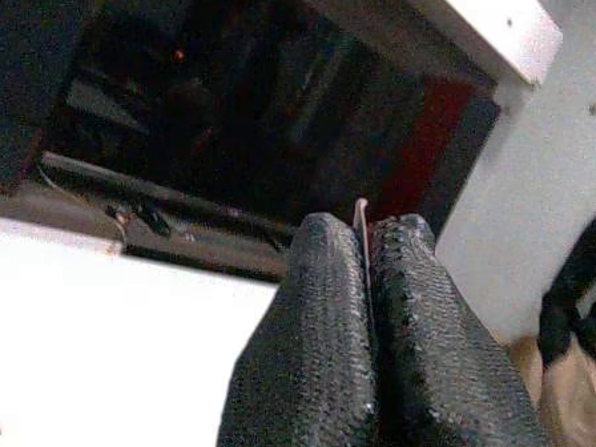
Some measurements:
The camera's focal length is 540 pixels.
Pixel (351,257) lies at roughly 80 mm from the camera.
Pixel (28,193) lies at roughly 1181 mm from the camera.
Pixel (338,331) lies at roughly 65 mm from the camera.
Pixel (36,347) lies at roughly 481 mm from the camera.
Pixel (99,378) lies at roughly 475 mm from the camera.
